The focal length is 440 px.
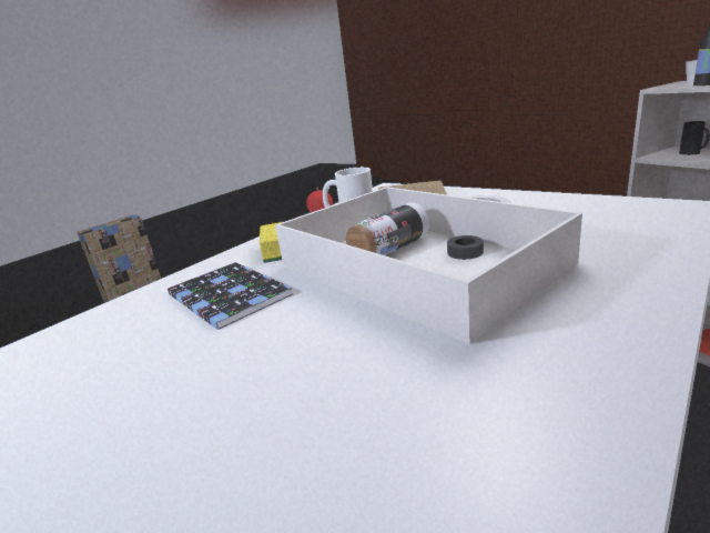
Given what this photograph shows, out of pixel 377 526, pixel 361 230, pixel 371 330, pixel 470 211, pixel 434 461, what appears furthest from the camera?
pixel 470 211

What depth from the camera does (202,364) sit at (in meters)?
0.510

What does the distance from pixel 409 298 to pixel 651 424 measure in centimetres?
26.3

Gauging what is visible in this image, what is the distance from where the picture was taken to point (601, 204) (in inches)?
33.25

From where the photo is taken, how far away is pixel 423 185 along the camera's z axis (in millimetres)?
1018

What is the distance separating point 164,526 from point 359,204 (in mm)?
615

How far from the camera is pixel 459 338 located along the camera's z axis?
49.0 centimetres

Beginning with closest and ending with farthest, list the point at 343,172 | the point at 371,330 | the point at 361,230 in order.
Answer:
the point at 371,330 → the point at 361,230 → the point at 343,172

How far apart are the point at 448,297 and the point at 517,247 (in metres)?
0.267

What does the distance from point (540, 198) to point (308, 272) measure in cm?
54.4

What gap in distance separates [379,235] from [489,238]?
0.186 metres

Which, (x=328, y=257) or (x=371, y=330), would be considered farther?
(x=328, y=257)

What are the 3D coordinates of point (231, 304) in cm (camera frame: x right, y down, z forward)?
(-17.4, 5.4, 62.0)

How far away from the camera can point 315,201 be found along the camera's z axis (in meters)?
0.982

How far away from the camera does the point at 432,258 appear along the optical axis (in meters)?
0.703

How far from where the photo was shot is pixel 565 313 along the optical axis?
0.514 meters

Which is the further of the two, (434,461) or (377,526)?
(434,461)

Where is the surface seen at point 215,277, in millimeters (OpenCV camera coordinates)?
(-229, 17, 721)

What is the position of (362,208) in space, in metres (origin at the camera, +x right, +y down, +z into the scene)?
(0.014, -0.111, 0.839)

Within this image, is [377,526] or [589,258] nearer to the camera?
[377,526]

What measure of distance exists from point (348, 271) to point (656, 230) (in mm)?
502

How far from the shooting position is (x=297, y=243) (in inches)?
27.21

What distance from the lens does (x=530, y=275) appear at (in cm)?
54.1
